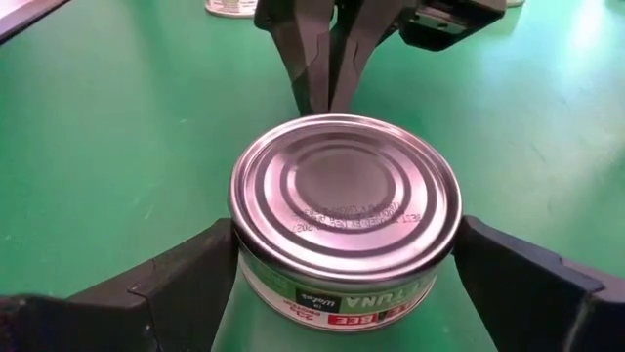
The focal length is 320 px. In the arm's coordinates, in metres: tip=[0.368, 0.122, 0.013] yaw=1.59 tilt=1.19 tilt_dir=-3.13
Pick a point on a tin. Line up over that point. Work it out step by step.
Tin: pixel (344, 227)
Going straight down, the gripper lands at: (348, 230)
Gap right in the image ≈ -0.003 m
Gap up in the image ≈ -0.009 m
Image right, in the arm's axes = (cos(yaw), sin(yaw)) = (cos(1.59), sin(1.59)) = (-0.019, 1.000)
Image up, in the arm's axes = (-sin(yaw), cos(yaw)) = (-1.000, -0.019)
Move = gap right · image right + gap up · image up = -0.003 · (-0.019, 1.000) + (-0.009) · (-1.000, -0.019) = (0.009, -0.003) m
New position = tip + move = (0.368, 0.122) + (0.009, -0.003) = (0.377, 0.119) m
Length of the move = √(0.009² + (-0.003)²) = 0.009 m
Lined up before the move (within 0.02 m)? 0.009 < 0.02, so yes
